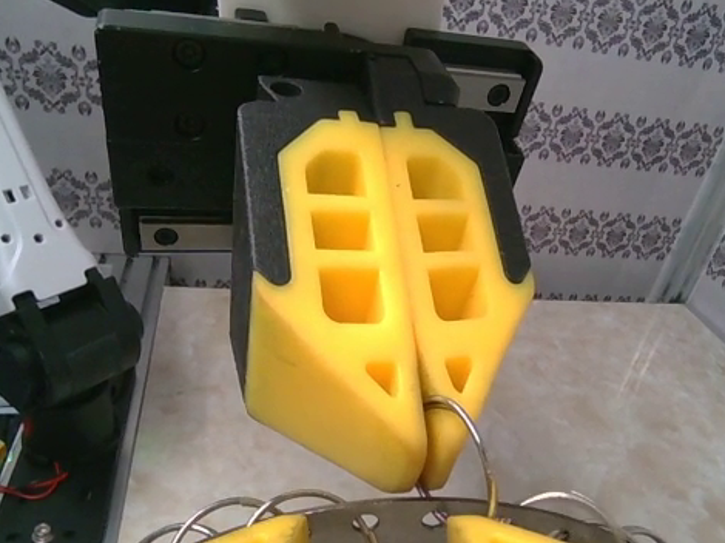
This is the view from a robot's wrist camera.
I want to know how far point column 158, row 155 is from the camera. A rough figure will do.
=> Approx. 0.14 m.
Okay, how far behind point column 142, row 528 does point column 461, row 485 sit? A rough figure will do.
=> Approx. 0.08 m.
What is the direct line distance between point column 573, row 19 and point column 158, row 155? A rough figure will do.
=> Approx. 0.68 m.
